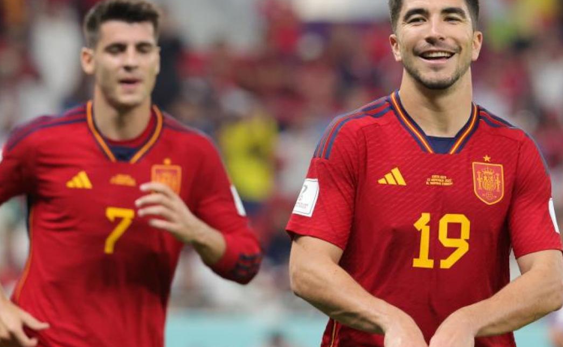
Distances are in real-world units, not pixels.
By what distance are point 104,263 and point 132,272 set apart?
145mm

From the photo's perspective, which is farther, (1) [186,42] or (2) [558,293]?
(1) [186,42]

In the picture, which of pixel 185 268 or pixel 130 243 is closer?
pixel 130 243

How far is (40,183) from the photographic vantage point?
1147 centimetres

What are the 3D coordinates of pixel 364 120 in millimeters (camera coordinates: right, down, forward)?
(291, -185, 8912)

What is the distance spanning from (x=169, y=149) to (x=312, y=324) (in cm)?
1013

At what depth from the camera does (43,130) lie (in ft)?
37.8

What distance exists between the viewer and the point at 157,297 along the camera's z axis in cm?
1148

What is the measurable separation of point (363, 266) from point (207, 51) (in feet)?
77.1

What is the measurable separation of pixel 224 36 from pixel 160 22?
1976 centimetres

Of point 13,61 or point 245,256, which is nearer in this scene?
point 245,256

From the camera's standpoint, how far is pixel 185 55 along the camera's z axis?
1193 inches

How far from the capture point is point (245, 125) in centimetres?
2763

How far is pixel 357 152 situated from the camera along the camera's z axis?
876 cm

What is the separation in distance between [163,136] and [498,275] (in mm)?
3138

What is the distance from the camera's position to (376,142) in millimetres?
8826

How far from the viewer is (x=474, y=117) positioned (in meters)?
9.10

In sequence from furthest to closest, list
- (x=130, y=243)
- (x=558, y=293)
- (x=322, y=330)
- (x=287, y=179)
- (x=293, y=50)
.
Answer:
(x=293, y=50) → (x=287, y=179) → (x=322, y=330) → (x=130, y=243) → (x=558, y=293)

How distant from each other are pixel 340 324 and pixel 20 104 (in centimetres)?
1916

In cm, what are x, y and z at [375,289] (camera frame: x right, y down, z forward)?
(32, 40, 877)

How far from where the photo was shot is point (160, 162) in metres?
11.6

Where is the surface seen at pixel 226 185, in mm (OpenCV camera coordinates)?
(-256, 58, 11870)

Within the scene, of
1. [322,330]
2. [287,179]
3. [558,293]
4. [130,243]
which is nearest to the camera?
[558,293]
